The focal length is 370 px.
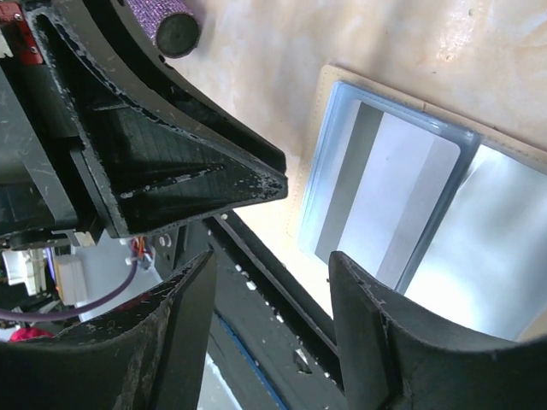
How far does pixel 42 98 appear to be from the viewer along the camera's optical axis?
137 mm

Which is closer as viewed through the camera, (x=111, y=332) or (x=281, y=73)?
(x=111, y=332)

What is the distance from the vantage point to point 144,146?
0.161 m

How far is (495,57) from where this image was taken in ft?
0.423

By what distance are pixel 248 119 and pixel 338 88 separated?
8.8 centimetres

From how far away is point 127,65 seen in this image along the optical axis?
0.162 meters

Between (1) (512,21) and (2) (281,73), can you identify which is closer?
(1) (512,21)

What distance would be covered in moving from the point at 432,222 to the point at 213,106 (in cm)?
11.3

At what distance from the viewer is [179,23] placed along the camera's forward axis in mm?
257

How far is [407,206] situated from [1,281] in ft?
4.667

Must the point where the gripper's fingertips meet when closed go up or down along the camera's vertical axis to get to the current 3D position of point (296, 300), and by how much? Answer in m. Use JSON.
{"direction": "down", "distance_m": 0.043}

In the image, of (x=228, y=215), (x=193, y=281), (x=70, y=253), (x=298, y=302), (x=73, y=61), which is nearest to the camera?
(x=193, y=281)

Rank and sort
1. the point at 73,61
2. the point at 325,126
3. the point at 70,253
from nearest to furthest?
the point at 73,61 → the point at 325,126 → the point at 70,253

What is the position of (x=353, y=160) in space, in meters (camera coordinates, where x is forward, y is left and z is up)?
(0.174, -0.038, 0.021)

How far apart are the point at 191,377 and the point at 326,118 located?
0.427 feet

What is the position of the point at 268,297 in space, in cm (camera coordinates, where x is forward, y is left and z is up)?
(26.7, 0.3, -6.7)

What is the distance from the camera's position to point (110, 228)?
0.172 metres

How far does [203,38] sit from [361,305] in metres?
0.242

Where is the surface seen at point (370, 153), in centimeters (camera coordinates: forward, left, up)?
(16.5, -4.4, 2.3)

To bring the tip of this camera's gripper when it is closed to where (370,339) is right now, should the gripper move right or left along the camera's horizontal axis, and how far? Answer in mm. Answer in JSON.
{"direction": "right", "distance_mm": 23}

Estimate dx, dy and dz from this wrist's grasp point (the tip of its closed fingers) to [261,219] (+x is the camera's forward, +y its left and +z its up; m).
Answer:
(0.107, 0.008, 0.011)

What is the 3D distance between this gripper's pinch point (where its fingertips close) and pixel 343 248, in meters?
0.053

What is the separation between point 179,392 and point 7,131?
0.113 meters

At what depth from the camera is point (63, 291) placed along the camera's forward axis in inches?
27.92

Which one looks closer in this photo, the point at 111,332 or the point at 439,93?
the point at 111,332

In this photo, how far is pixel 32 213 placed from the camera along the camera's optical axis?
0.312 meters

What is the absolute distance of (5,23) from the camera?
0.120m
